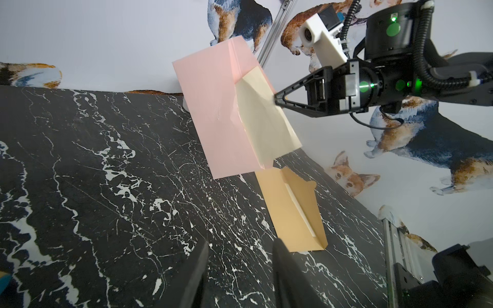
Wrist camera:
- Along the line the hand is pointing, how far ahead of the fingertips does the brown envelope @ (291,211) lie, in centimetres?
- 23 centimetres
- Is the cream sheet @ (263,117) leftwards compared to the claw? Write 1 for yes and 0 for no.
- 0
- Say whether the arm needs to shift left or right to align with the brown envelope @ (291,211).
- right
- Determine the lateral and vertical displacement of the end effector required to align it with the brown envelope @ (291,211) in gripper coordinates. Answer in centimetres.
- right 11 centimetres, down 21 centimetres
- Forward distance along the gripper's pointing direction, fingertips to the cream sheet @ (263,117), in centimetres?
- 19 centimetres
